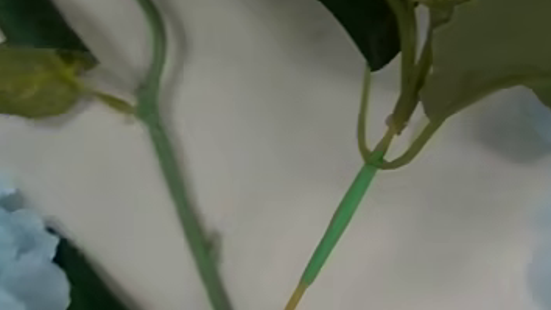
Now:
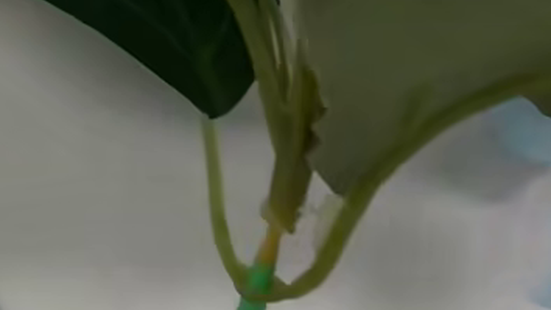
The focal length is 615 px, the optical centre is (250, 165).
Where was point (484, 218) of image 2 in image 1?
[511, 171]
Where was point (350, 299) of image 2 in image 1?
[415, 207]
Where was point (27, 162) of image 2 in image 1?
[232, 81]
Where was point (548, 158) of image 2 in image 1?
out of view
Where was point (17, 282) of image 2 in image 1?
[207, 155]
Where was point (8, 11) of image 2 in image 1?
out of view
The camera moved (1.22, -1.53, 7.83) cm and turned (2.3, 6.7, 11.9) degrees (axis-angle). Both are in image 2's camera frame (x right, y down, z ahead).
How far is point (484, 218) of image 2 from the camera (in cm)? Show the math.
Same point in image 1: (511, 171)
Lens distortion: small
Without the rotation = (511, 171) rotated by (-2.3, -6.7, -11.9) degrees = (429, 150)
Parallax in y = 150 - 218 = -68 px
Pixels from centre = 150 - 165 = -15 px
Depth = (focal length * move down - pixels from centre * move ahead) / parallax = (615 * (-1.53) - (-15) * 7.83) / (-68) = (-940.95 - (-117.45)) / (-68) = -823.5 / (-68) = 12.1 cm
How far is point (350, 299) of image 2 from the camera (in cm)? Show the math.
Same point in image 1: (415, 207)
Lens distortion: small
Without the rotation = (415, 207) rotated by (-2.3, -6.7, -11.9) degrees = (348, 204)
Parallax in y = 204 - 299 = -95 px
Pixels from centre = 204 - 165 = 39 px
Depth = (focal length * move down - pixels from centre * move ahead) / parallax = (615 * (-1.53) - 39 * 7.83) / (-95) = (-940.95 - 305.37) / (-95) = -1246.32 / (-95) = 13.1 cm
